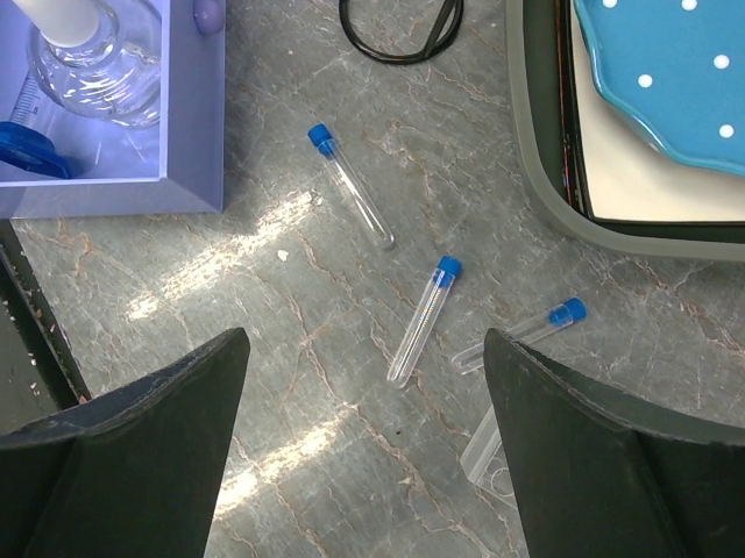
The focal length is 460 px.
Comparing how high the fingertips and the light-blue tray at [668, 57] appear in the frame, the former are lower.
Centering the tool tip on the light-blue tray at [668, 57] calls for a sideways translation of 0.162 m right.
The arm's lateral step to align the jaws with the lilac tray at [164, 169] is 0.096 m left.
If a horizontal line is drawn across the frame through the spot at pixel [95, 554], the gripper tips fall above it.
